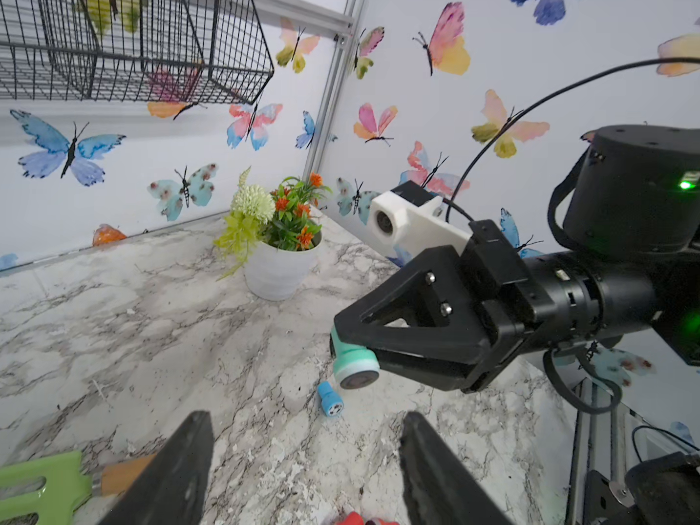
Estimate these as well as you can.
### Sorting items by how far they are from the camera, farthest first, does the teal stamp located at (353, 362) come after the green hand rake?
yes

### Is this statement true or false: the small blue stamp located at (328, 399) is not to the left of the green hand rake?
true

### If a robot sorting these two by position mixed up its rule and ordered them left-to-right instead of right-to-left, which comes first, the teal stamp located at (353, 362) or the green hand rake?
the green hand rake

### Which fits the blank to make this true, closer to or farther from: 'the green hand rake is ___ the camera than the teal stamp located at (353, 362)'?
farther from

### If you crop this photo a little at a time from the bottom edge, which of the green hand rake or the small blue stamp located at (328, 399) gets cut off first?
the green hand rake

